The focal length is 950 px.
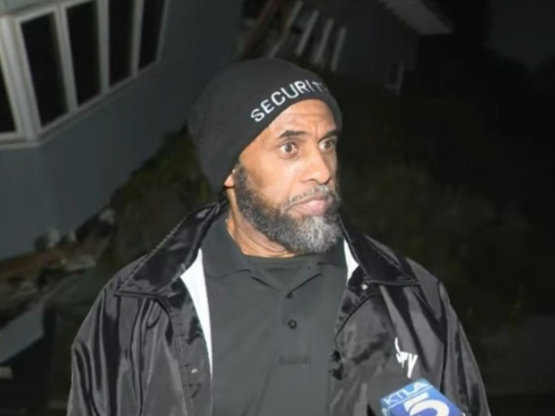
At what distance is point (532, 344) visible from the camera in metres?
2.52

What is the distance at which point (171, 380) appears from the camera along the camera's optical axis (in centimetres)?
159

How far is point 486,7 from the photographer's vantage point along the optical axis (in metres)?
2.47

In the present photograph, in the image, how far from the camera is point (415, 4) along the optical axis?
2463 millimetres

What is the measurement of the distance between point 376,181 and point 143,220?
2.05 feet

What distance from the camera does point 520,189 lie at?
250cm

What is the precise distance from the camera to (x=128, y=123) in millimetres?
2496

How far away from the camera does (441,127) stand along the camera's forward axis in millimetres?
2513

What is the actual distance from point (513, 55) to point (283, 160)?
1.08 metres

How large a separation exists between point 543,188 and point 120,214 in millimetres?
1120

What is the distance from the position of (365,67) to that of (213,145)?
96 centimetres

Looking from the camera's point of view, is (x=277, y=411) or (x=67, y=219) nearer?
(x=277, y=411)

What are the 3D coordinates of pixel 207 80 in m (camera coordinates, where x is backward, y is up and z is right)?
(-2.52, 0.34, -0.18)

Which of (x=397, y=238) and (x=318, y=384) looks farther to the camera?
(x=397, y=238)

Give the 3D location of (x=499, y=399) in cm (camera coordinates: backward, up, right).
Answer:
(-255, -52, 60)

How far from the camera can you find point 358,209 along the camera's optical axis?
8.27 feet

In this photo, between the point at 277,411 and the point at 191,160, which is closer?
the point at 277,411

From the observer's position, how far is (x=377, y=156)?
2.52 meters

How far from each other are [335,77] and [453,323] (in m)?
1.00

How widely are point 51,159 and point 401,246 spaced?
3.08 ft

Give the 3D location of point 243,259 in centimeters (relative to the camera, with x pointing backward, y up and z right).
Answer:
(-171, -9, -6)
